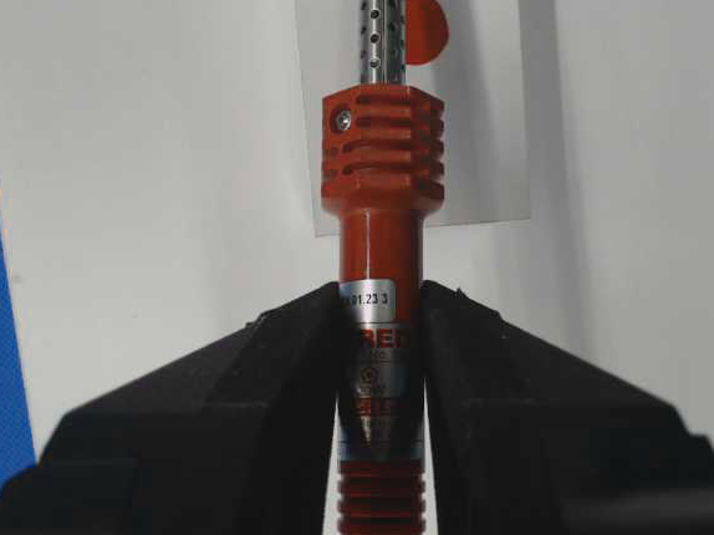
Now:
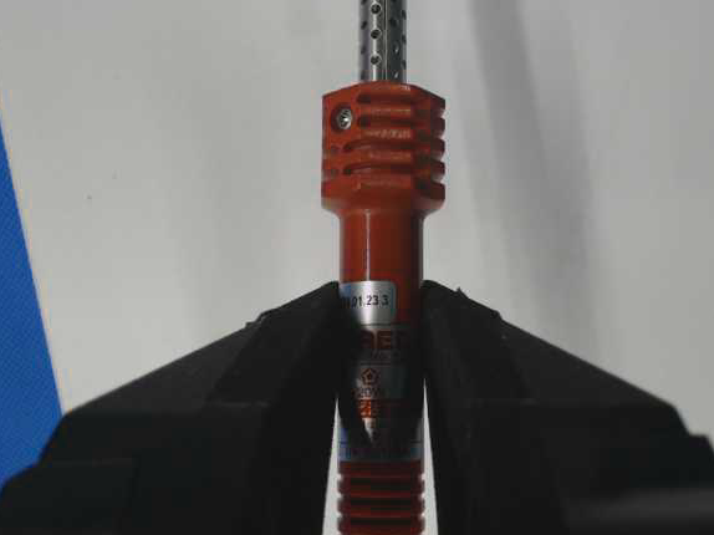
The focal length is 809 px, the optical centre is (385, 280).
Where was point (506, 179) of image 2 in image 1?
hidden
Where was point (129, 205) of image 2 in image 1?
hidden
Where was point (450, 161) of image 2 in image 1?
hidden
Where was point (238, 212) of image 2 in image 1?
hidden
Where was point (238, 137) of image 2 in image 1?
hidden
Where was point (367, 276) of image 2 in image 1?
moved
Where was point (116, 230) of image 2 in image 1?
hidden
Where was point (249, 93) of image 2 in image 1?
hidden
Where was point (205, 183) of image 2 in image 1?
hidden
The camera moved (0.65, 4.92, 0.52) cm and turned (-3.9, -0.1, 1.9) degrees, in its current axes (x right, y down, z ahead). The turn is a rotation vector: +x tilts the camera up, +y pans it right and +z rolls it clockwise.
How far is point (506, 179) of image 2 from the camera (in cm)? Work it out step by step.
Match in image 1: hidden, so can't triangulate
Depth by eye ≈ 21.6 cm
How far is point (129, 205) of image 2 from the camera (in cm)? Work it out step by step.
Match in image 1: hidden, so can't triangulate
Depth by eye ≈ 21.8 cm
